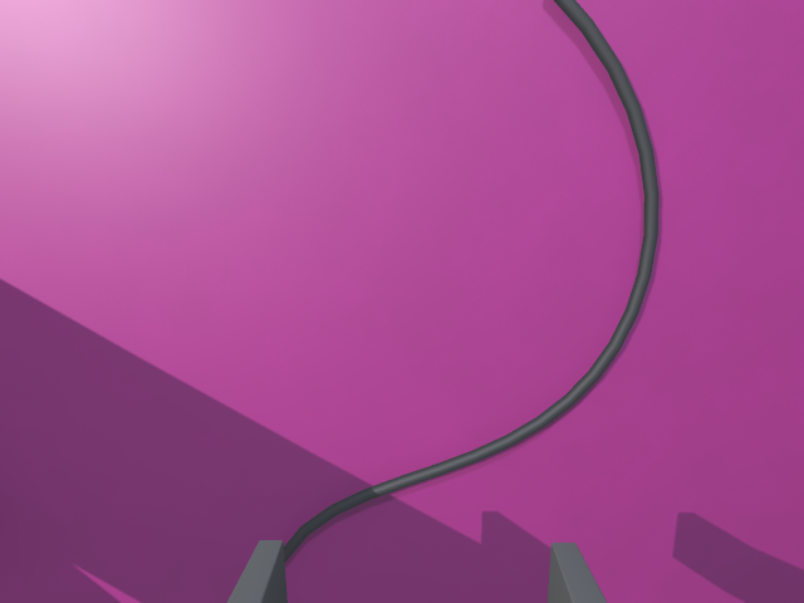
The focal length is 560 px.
- lateral and vertical fingertip move to the spot at pixel [570, 20] (millimeters; positive means right and down): [56, -160]
- hand-frame displacement to the spot at pixel [245, 382] (millimeters; positive means right and down and forward): [-73, -18, 93]
- the spot at pixel [186, 427] left-right offset relative to the gripper (millimeters; use signs: + is right): -100
- camera range to the spot at pixel [570, 20] (millimeters): 205
- end effector to the spot at pixel [186, 427] axial (millimeters): 92
